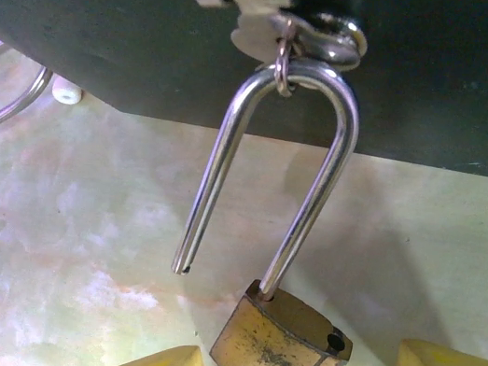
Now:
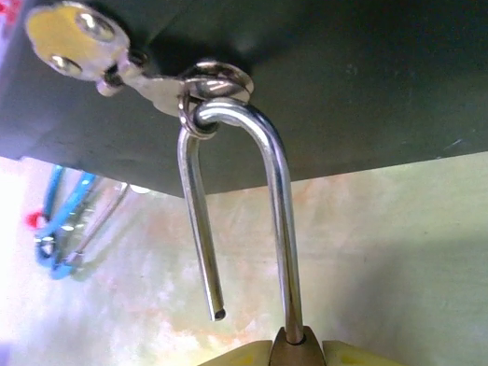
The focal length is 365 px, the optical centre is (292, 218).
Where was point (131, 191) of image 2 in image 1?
[37, 96]
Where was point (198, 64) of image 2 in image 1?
moved
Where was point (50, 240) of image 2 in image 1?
out of view
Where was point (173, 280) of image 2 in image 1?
[116, 223]
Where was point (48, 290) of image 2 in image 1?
out of view
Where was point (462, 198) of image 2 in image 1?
out of view
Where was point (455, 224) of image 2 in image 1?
out of view
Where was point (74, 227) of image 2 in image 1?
out of view
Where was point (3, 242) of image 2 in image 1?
out of view
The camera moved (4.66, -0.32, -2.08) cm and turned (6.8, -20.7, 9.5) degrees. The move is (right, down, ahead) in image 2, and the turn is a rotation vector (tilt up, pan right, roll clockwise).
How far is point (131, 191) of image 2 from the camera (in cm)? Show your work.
Same point in image 1: (37, 96)
Lens distortion: small
Corrected for the turn = (37, 96) rotated by (-6.8, 20.7, -9.5) degrees = (193, 184)
Parallax in x = 193 − 131 = 62 px
Pixels from centre = 193 − 292 = -99 px
Depth = (focal length × move right − pixels from centre × move ahead) / parallax = (365 × 4.66 − (-99) × (-2.08)) / 62 = (1700.9 − 205.92) / 62 = 1494.98 / 62 = 24.1 cm
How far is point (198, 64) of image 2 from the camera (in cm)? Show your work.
Same point in image 1: it moved, so can't triangulate
Depth by eye ≈ 6.7 cm
